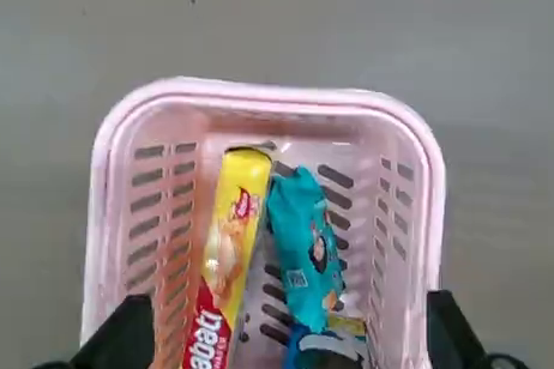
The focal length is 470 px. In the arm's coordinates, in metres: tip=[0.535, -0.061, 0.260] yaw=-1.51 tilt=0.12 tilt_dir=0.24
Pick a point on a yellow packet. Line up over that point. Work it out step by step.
Yellow packet: at (222, 298)
Going straight down, the gripper lands at: (316, 200)
Error right in the image ≈ -0.062 m
Error up in the image ≈ -0.057 m
Image right, in the arm's axes = (cos(yaw), sin(yaw)) = (cos(-1.51), sin(-1.51)) = (0.061, -0.998)
Image up, in the arm's axes = (-sin(yaw), cos(yaw)) = (0.998, 0.061)
Move = error right * image right + error up * image up = -0.062 * (0.061, -0.998) + (-0.057) * (0.998, 0.061) = (-0.061, 0.058) m
New position = tip + move = (0.535, -0.061) + (-0.061, 0.058) = (0.474, -0.003) m
Distance to move = sqrt((-0.061)^2 + 0.058^2) = 0.084 m
Lined up already (within 0.02 m)? 0.084 >= 0.02, so no
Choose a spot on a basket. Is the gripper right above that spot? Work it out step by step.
Basket: at (115, 192)
Going straight down, the gripper lands at: (316, 200)
Error right in the image ≈ -0.112 m
Error up in the image ≈ 0.022 m
Image right, in the arm's axes = (cos(yaw), sin(yaw)) = (cos(-1.51), sin(-1.51)) = (0.061, -0.998)
Image up, in the arm's axes = (-sin(yaw), cos(yaw)) = (0.998, 0.061)
Move = error right * image right + error up * image up = -0.112 * (0.061, -0.998) + 0.022 * (0.998, 0.061) = (0.015, 0.113) m
New position = tip + move = (0.535, -0.061) + (0.015, 0.113) = (0.550, 0.052) m
Distance to move = sqrt(0.015^2 + 0.113^2) = 0.114 m
Lined up (within 0.02 m)? 0.114 >= 0.02, so no
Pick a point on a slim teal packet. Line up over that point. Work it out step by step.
Slim teal packet: at (305, 243)
Going straight down, the gripper lands at: (316, 200)
Error right in the image ≈ -0.008 m
Error up in the image ≈ -0.031 m
Image right, in the arm's axes = (cos(yaw), sin(yaw)) = (cos(-1.51), sin(-1.51)) = (0.061, -0.998)
Image up, in the arm's axes = (-sin(yaw), cos(yaw)) = (0.998, 0.061)
Move = error right * image right + error up * image up = -0.008 * (0.061, -0.998) + (-0.031) * (0.998, 0.061) = (-0.031, 0.006) m
New position = tip + move = (0.535, -0.061) + (-0.031, 0.006) = (0.504, -0.055) m
Distance to move = sqrt((-0.031)^2 + 0.006^2) = 0.032 m
Lined up already (within 0.02 m)? 0.032 >= 0.02, so no
